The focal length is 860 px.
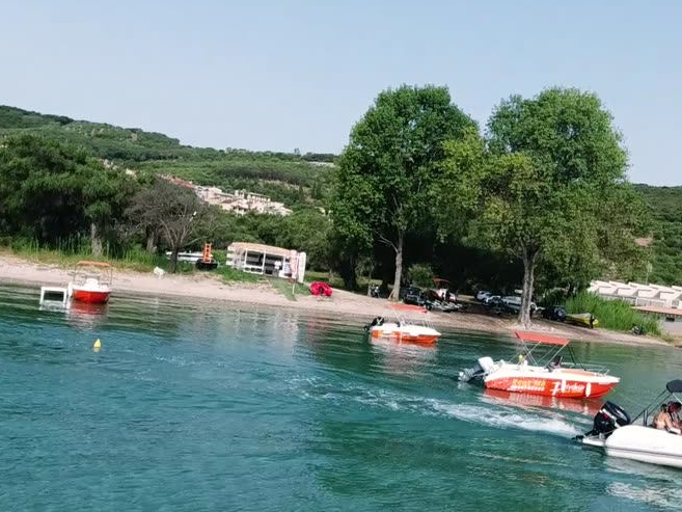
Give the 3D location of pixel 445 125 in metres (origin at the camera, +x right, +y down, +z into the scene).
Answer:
(8.91, -11.04, 72.84)

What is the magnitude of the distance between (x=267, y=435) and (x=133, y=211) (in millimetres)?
49443

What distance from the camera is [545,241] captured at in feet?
210

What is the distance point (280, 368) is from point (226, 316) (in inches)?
772

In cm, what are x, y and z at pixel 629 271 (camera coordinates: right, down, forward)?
(2496, 131, 7256)

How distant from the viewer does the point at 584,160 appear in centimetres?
6743

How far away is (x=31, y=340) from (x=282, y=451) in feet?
53.6

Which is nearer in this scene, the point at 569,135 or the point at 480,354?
the point at 480,354

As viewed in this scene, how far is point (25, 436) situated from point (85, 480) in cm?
353

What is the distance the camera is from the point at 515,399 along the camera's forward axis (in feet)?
105

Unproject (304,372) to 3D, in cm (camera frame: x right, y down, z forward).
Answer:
(-135, 441, 3277)

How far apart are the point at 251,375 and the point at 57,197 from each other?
142 feet

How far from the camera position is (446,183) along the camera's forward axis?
6636 centimetres

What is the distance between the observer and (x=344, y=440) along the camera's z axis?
22471mm

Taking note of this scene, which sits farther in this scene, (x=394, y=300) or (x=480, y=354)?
(x=394, y=300)

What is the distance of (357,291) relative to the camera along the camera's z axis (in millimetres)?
80035

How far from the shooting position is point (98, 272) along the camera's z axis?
64.1m

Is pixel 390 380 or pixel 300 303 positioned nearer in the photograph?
pixel 390 380

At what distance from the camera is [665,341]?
74.6m

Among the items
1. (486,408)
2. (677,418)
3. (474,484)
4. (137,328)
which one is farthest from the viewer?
(137,328)

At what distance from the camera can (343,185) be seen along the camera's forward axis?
7325 centimetres

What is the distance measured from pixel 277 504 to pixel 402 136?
57825 mm

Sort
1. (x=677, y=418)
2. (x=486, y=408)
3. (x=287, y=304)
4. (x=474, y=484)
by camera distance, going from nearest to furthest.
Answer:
(x=474, y=484)
(x=677, y=418)
(x=486, y=408)
(x=287, y=304)
